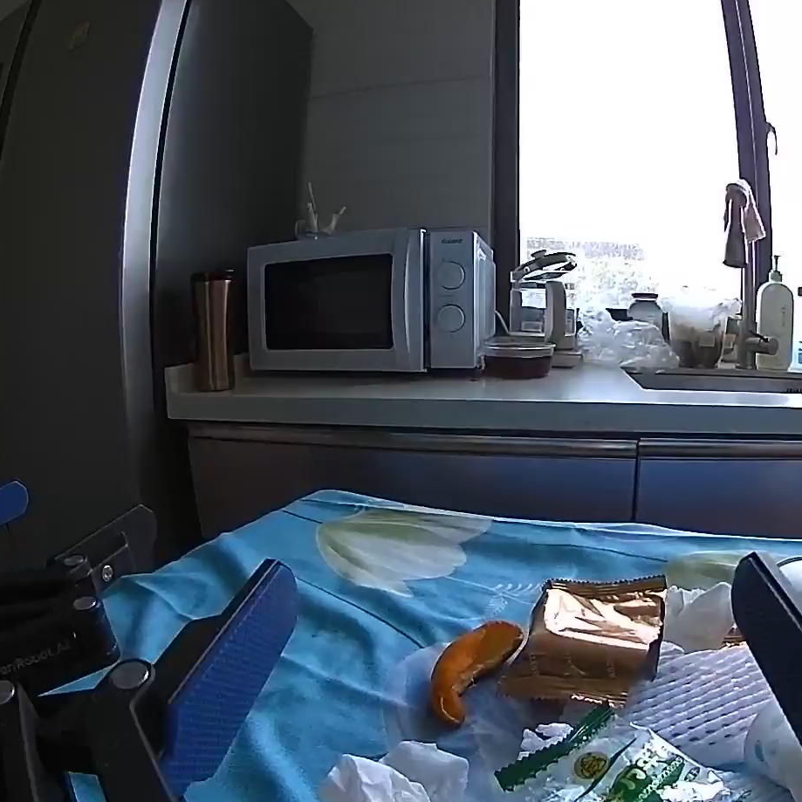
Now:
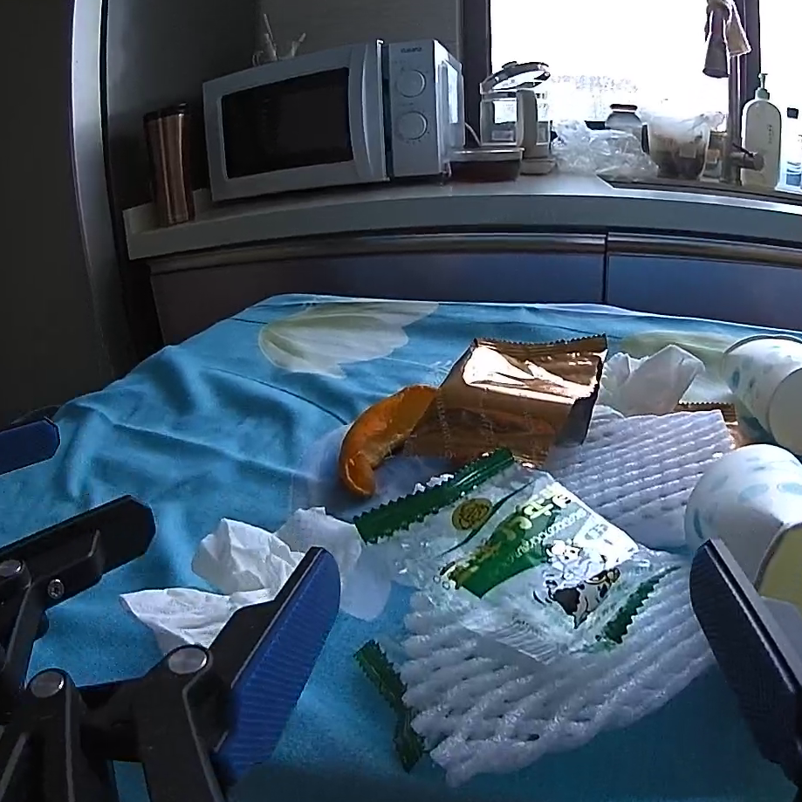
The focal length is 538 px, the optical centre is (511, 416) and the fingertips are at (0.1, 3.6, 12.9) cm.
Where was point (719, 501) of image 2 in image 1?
[779, 738]
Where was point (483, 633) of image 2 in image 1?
out of view
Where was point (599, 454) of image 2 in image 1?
[668, 689]
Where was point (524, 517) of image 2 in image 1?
[638, 769]
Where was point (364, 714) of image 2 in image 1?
out of view
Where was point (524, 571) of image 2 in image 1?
out of view
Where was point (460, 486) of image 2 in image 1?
[574, 739]
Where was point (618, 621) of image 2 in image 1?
out of view
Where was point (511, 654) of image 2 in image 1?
out of view
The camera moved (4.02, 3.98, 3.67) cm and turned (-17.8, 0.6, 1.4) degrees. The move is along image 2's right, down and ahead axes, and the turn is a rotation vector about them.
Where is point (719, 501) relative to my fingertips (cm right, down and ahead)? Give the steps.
In image 1: (779, 738)
Lens distortion: too large to triangulate
Depth: about 15.5 cm
Right of the camera: about 6.4 cm
Down from the camera: about 2.6 cm
Offset = (right, down, depth) - fingertips = (6.4, 2.6, 15.5) - (0.1, 3.6, 12.9) = (6.3, -1.0, 2.6) cm
Would the fingertips close on that exact spot? no
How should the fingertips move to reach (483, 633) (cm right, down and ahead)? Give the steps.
In image 1: out of view, so can't triangulate
Depth: about 12.2 cm
Right of the camera: about -0.7 cm
Down from the camera: about 5.2 cm
Offset = (right, down, depth) - fingertips = (-0.7, 5.2, 12.2) - (0.1, 3.6, 12.9) = (-0.8, 1.6, -0.7) cm
Would the fingertips close on that exact spot? maybe
